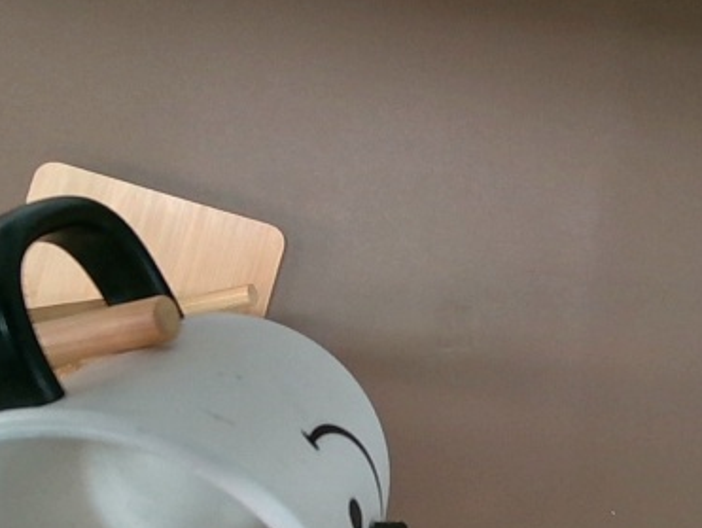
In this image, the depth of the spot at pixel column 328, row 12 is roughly 49.2cm.
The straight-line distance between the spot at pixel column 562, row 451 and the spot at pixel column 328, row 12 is 33.9cm.
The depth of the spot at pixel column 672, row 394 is 50.4cm.
